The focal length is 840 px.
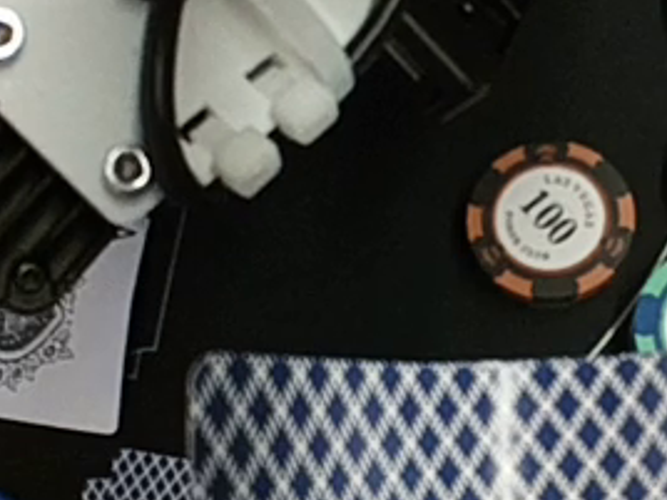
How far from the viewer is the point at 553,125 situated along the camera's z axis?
0.683ft

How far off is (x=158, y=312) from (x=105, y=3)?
0.127 metres

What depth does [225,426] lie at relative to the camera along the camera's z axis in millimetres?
68

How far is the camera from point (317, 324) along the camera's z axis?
0.691 feet

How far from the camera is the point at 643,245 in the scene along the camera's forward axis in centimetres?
19.2

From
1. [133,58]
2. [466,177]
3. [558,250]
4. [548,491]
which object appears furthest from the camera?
[466,177]

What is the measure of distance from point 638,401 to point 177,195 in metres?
0.070

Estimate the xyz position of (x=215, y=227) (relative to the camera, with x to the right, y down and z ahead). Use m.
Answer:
(-0.032, -0.006, 0.227)

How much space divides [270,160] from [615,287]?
0.359 ft

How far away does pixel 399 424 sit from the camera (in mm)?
67

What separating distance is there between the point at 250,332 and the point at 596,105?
0.107 metres

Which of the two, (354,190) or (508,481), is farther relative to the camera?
(354,190)

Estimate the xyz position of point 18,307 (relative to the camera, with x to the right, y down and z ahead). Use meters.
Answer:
(-0.046, 0.008, 0.116)

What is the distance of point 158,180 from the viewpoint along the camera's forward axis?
0.112 meters

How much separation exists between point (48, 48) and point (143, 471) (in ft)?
0.432

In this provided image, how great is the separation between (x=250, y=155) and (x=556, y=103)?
0.121 m

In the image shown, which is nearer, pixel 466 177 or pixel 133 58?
pixel 133 58

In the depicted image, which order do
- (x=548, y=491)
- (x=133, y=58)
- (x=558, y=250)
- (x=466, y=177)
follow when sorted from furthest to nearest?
(x=466, y=177) > (x=558, y=250) > (x=133, y=58) > (x=548, y=491)

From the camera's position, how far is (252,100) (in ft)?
0.389

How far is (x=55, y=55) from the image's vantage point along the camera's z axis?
10.8 centimetres

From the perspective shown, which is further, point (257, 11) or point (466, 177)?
point (466, 177)

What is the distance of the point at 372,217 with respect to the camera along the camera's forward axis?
21.5 cm

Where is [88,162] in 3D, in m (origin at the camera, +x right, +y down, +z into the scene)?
(-0.033, -0.011, 0.109)
